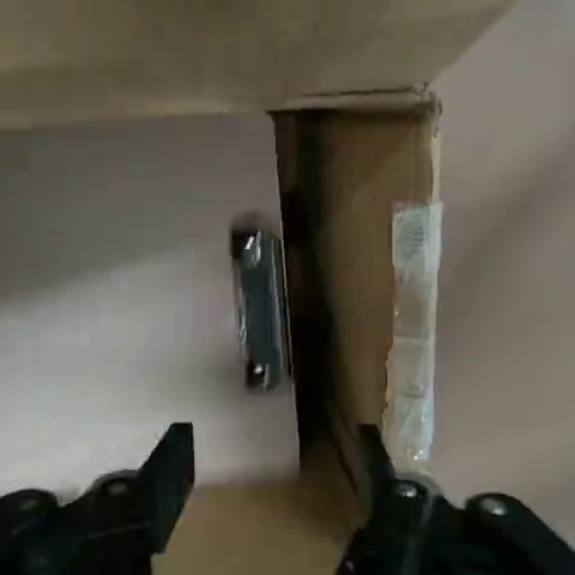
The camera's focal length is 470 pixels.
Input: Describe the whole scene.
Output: Two black gripper fingers point toward a cardboard box with clear tape along one edge. A narrow dark object with shiny ends is beside a cardboard wall, against a pale surface. The image is somewhat blurry, and a plain pinkish-beige surface shows on the right.
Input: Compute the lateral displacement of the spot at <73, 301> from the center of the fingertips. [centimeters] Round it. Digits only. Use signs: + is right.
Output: -12
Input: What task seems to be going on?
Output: The gripper seems to be reaching toward a small dark object by a cardboard box, perhaps to pick it up or having just let it go.
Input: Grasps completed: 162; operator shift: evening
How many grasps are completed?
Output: 162 grasps
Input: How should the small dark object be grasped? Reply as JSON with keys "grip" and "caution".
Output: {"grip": "close the jaws across its narrow sides", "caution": "avoid hitting the cardboard wall beside it"}
